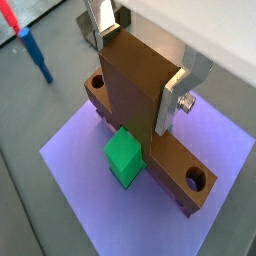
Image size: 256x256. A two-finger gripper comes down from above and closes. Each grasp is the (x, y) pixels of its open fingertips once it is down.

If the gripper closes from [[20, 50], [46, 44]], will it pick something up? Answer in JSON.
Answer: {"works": true}

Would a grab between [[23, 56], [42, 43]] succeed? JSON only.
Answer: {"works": true}

